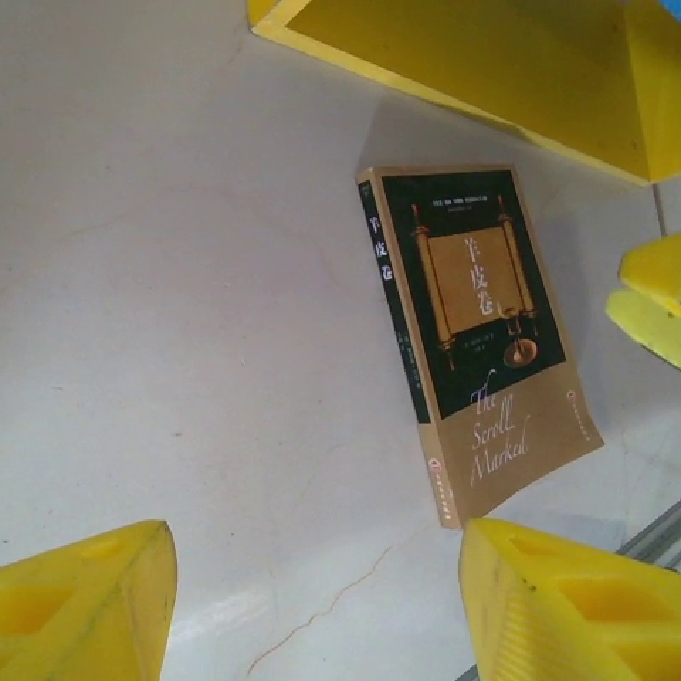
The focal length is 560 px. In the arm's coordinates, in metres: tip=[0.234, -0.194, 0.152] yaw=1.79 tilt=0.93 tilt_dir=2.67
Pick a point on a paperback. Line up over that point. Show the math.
Paperback: at (478, 334)
Going straight down, the gripper lands at: (65, 504)
Error right in the picture: about 0.230 m
Error up in the picture: about 0.090 m
Picture right, in the arm's axes = (cos(yaw), sin(yaw)) = (cos(1.79), sin(1.79)) = (-0.217, 0.976)
Picture up, in the arm's axes = (-sin(yaw), cos(yaw)) = (-0.976, -0.217)
Move = error right * picture right + error up * picture up = 0.230 * (-0.217, 0.976) + 0.090 * (-0.976, -0.217) = (-0.138, 0.205) m
Goal = tip + move = (0.234, -0.194) + (-0.138, 0.205) = (0.096, 0.011) m
Length of the move = sqrt((-0.138)^2 + 0.205^2) = 0.247 m
Lined up already (within 0.02 m)? 0.247 >= 0.02, so no
